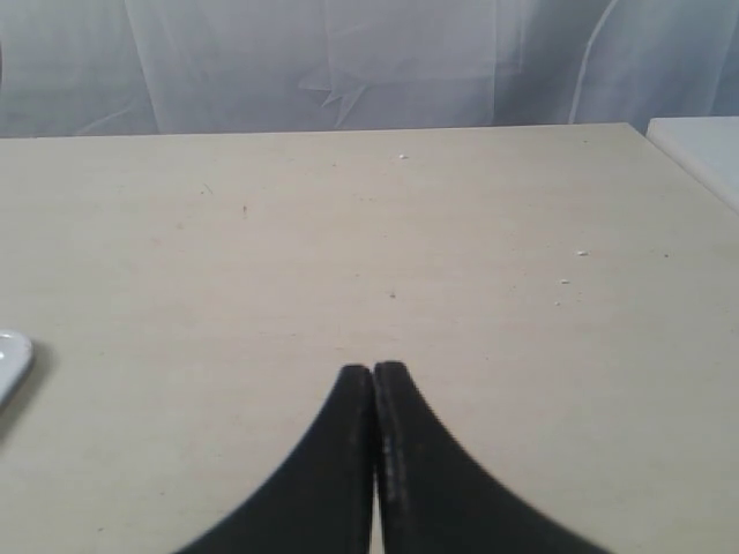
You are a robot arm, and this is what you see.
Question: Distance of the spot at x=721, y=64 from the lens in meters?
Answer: 0.779

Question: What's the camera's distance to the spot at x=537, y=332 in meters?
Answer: 0.395

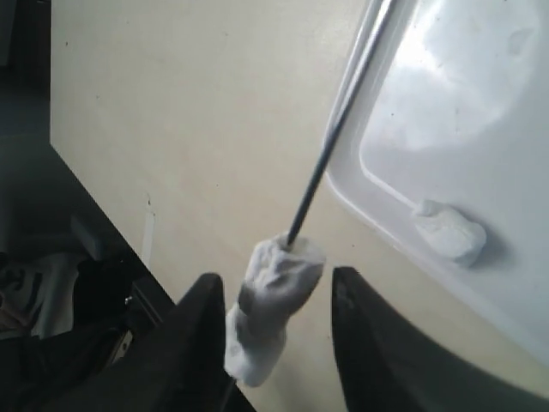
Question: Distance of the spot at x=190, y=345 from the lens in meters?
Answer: 0.080

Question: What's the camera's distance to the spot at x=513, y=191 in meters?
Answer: 0.160

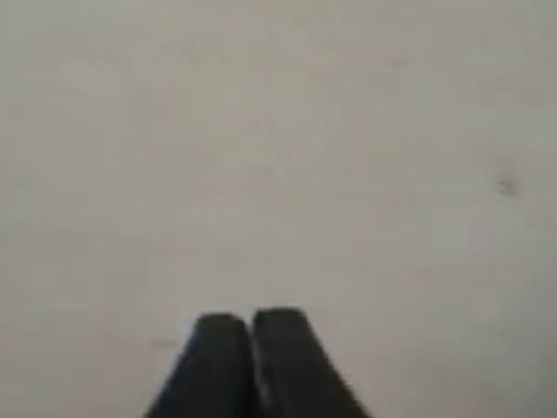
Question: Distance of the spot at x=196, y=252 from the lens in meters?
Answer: 0.198

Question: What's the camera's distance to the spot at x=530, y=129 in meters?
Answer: 0.224

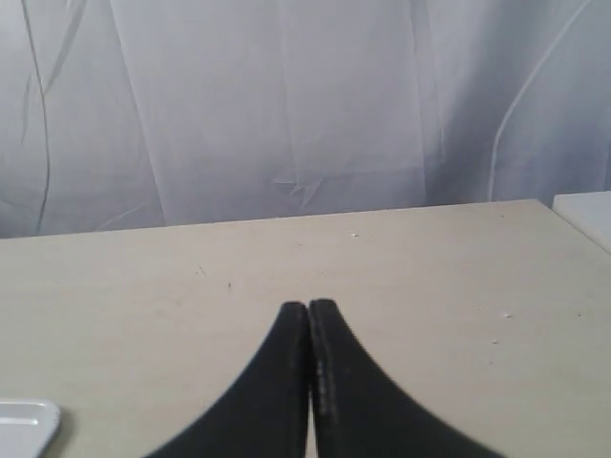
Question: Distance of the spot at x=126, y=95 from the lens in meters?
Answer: 0.795

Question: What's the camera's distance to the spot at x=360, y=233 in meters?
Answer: 0.664

